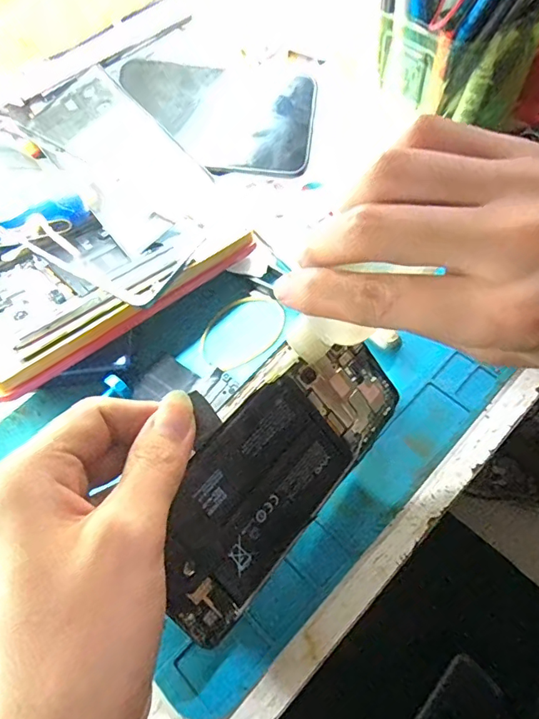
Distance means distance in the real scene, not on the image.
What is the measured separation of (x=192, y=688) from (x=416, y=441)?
6.36 inches

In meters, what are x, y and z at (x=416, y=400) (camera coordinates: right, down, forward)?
(0.084, 0.024, 0.281)

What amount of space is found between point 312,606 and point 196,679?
61 mm

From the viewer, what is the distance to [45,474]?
16.5 centimetres

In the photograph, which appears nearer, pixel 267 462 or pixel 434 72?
pixel 267 462

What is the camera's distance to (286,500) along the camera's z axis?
0.743 ft

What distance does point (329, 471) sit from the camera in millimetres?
241

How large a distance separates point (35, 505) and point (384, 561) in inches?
6.43

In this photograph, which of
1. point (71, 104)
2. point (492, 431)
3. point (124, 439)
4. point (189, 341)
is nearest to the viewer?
point (124, 439)

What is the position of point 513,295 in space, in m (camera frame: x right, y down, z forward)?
(0.075, -0.020, 0.150)

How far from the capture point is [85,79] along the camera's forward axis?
14.32 inches

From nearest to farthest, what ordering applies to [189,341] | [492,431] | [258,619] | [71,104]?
[258,619]
[492,431]
[189,341]
[71,104]

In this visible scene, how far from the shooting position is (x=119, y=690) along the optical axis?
0.453 feet

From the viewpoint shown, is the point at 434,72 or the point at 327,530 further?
the point at 434,72

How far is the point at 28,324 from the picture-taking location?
275 millimetres

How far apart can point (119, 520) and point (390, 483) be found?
0.15 metres

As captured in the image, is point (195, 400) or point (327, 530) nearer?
point (195, 400)

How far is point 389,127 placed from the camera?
329mm

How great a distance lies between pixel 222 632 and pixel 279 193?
287 millimetres

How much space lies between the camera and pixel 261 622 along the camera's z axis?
227 millimetres

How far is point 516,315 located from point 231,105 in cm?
29.0

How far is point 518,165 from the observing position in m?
0.17

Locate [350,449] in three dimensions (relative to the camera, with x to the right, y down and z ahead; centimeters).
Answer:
(4.2, 4.6, 25.1)
